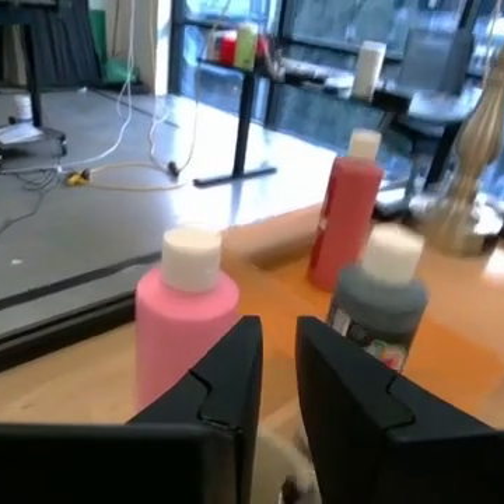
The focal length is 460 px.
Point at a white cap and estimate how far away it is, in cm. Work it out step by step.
Pixel: (191, 245)
Endpoints: (191, 227), (191, 291)
Span in the image = 291 - 227 = 64 px
Real span ≈ 3.0 cm
Depth = focal length * real span / span in the image = 460 * 3.0 / 64 = 21.6 cm
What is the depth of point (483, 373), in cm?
39.9
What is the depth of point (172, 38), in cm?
484.2
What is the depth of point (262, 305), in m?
0.449
